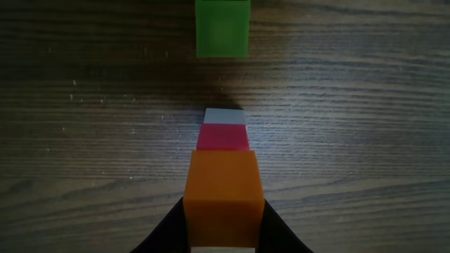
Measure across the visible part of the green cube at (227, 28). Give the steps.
Actual size ≈ 2.6 cm
Endpoints: (195, 28), (249, 28)
Size in the image = 249 - 195 = 54 px
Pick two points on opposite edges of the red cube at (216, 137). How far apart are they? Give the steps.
Actual size ≈ 2.4 cm
Endpoints: (198, 137), (247, 137)
Size in the image = 247 - 198 = 49 px
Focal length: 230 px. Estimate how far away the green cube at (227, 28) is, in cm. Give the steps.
Depth = focal length · actual size / size in the image = 230 · 2.6 / 54 = 11.1 cm
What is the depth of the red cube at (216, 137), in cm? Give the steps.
Depth = focal length · actual size / size in the image = 230 · 2.4 / 49 = 11.3 cm
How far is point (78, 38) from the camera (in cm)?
13.7
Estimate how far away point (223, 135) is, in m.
0.114
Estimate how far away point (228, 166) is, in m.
0.090
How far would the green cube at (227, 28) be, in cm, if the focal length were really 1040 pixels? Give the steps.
Depth = focal length · actual size / size in the image = 1040 · 2.6 / 54 = 50.1 cm
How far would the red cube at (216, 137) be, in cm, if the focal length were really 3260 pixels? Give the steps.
Depth = focal length · actual size / size in the image = 3260 · 2.4 / 49 = 159.7 cm
